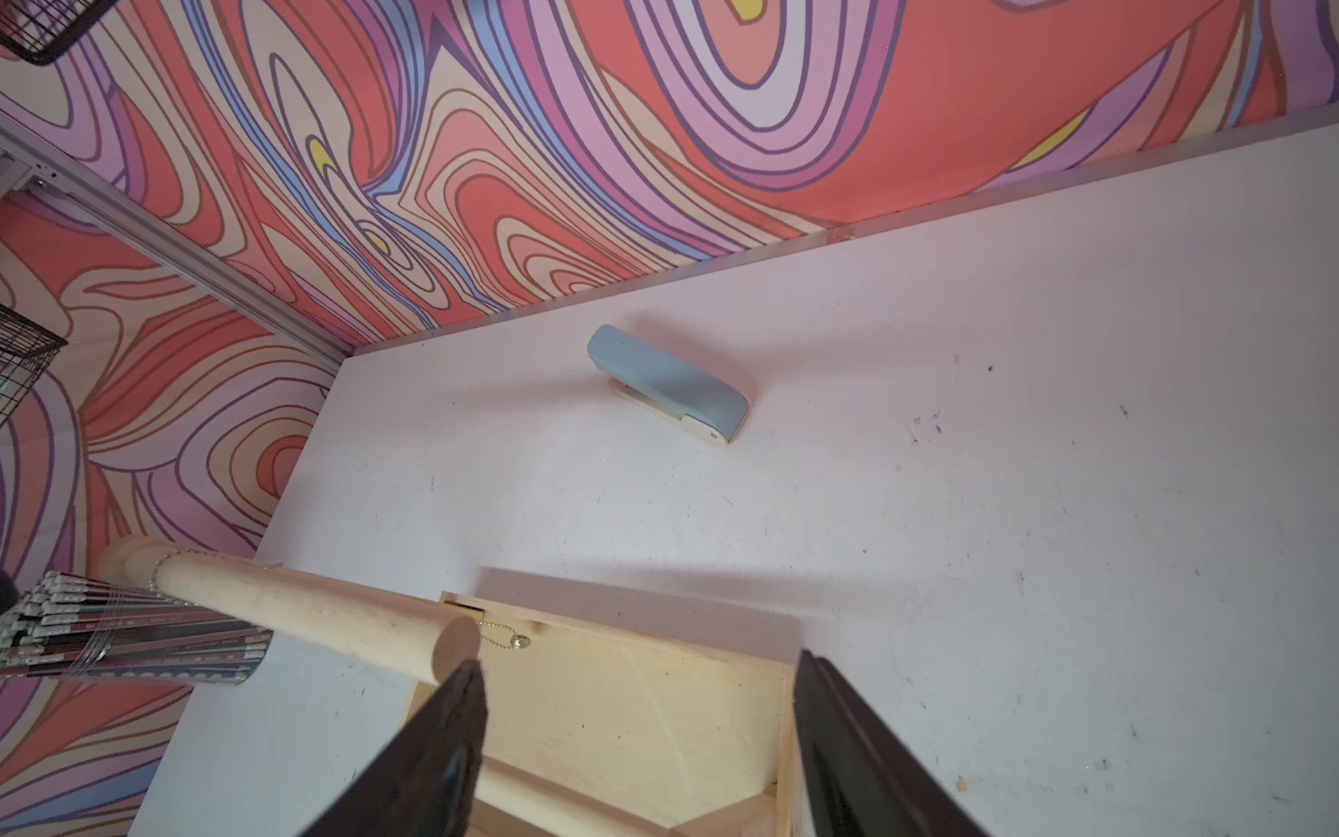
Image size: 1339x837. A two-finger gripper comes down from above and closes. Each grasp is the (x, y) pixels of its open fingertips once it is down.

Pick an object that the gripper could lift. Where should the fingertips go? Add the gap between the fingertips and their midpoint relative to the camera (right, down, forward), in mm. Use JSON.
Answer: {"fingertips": [[622, 417], [700, 352]], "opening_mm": 88, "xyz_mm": [13, -27, 419]}

